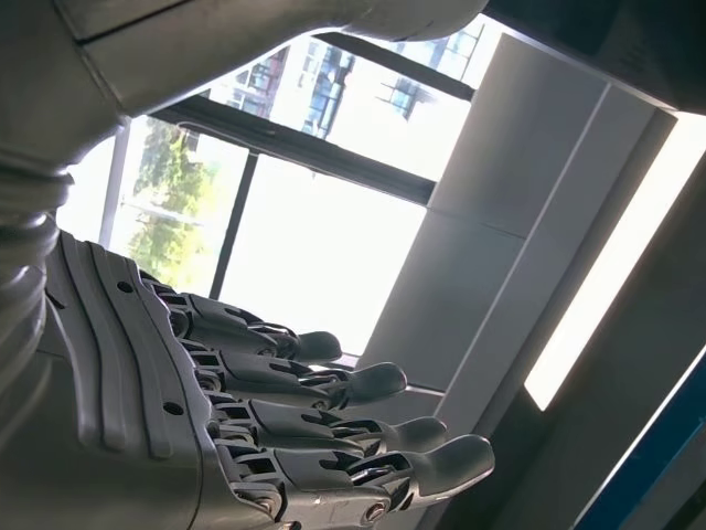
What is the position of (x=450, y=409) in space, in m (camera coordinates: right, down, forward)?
(0.427, 0.627, 2.035)

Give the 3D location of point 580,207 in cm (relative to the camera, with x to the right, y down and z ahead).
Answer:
(86.6, -22.0, 175.3)

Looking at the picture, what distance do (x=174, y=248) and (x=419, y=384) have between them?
1203mm

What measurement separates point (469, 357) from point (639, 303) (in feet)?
2.217

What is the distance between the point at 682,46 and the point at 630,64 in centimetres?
4.2

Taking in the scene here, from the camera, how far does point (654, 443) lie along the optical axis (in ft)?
3.751

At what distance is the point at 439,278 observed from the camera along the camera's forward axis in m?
1.899

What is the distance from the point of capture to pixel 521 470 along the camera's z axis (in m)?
2.109

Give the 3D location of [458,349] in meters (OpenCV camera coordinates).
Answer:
(0.451, 0.360, 1.995)

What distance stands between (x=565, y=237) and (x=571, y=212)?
100 millimetres

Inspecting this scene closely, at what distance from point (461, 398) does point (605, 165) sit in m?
1.097

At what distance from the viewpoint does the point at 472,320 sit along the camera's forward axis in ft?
6.412

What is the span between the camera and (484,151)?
174.3 cm

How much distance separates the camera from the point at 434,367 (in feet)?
6.636

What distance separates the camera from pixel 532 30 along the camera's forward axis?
0.404m

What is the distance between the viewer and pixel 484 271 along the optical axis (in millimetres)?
1887

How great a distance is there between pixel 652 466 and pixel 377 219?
1280 mm

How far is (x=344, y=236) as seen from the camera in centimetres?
201.6
